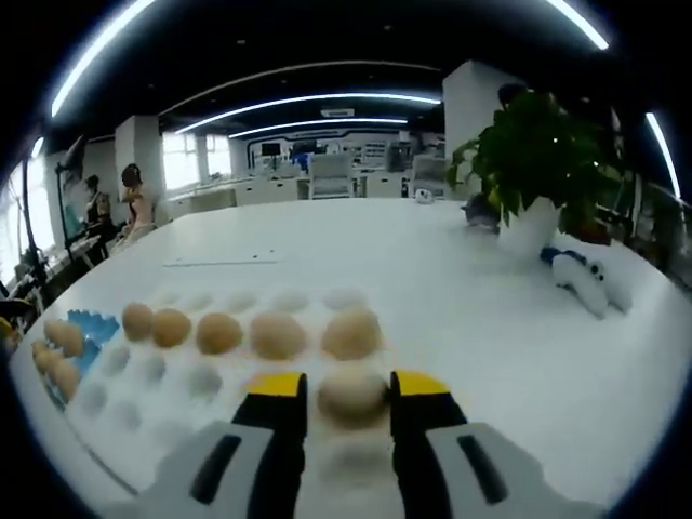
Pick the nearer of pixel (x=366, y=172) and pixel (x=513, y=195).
Pixel (x=513, y=195).
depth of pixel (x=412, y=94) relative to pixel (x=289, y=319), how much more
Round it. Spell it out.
One hundred thirty-six inches.
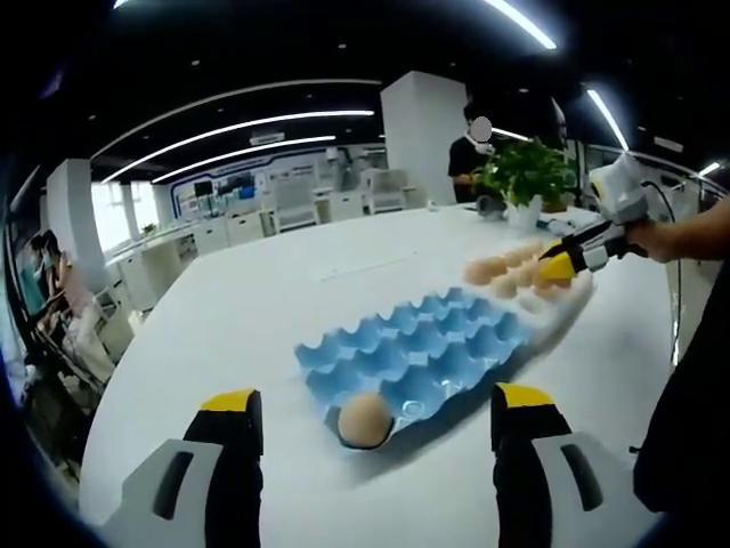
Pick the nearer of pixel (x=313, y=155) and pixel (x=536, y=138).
Pixel (x=536, y=138).
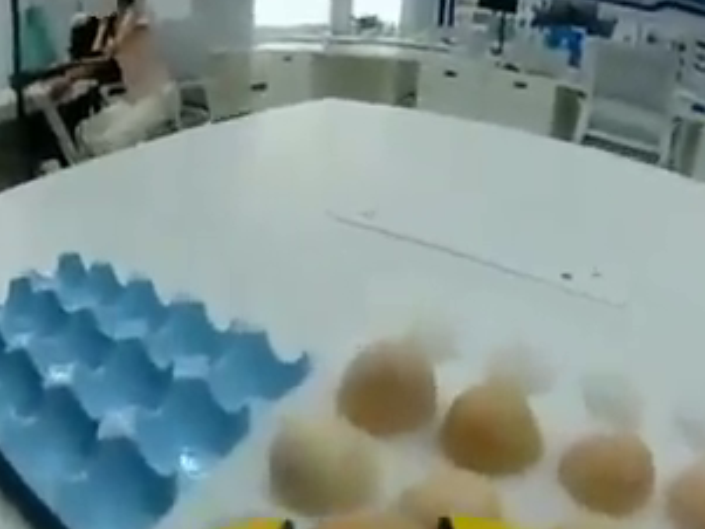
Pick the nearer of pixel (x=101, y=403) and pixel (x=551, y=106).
Pixel (x=101, y=403).
